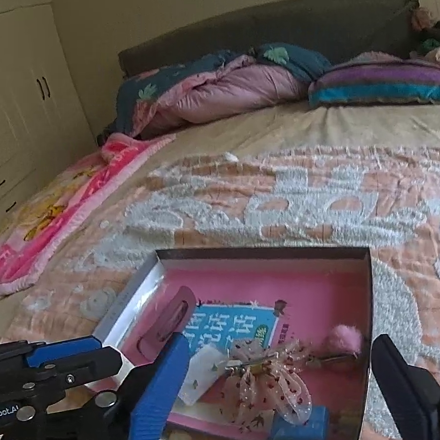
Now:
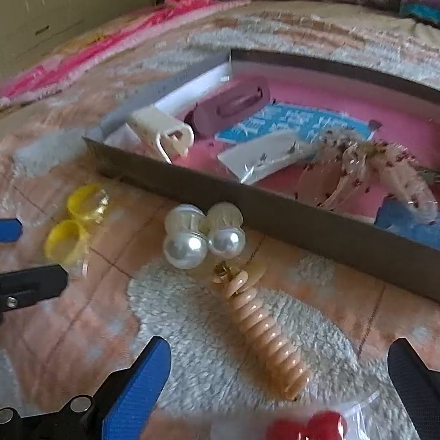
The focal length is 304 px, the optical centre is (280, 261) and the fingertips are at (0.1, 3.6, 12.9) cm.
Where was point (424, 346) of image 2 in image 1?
out of view
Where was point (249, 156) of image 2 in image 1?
[186, 382]
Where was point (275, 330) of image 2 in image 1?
out of view
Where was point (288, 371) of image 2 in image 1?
out of view
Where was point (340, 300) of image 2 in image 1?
out of view
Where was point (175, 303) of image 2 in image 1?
out of view
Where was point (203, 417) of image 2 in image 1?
out of view
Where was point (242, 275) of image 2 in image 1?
out of view
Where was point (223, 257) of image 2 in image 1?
out of view
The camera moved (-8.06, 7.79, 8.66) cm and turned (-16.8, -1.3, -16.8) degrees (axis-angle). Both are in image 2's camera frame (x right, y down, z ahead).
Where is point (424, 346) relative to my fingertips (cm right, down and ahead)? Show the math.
Match in image 1: out of view, so can't triangulate
Depth by eye ≈ 14.3 cm
Right of the camera ≈ 7.6 cm
Down from the camera ≈ 4.5 cm
Offset = (right, down, depth) − fingertips = (7.6, 4.5, 14.3) − (0.1, 3.6, 12.9) = (7.5, 0.9, 1.4) cm
Between the fingers? no
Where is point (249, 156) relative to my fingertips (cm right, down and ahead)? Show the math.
Match in image 1: (186, 382)
Lens distortion: too large to triangulate
Depth by eye ≈ 20.4 cm
Right of the camera ≈ -2.2 cm
Down from the camera ≈ -7.4 cm
Offset = (right, down, depth) − fingertips = (-2.2, -7.4, 20.4) − (0.1, 3.6, 12.9) = (-2.3, -11.0, 7.5) cm
Between the fingers? no
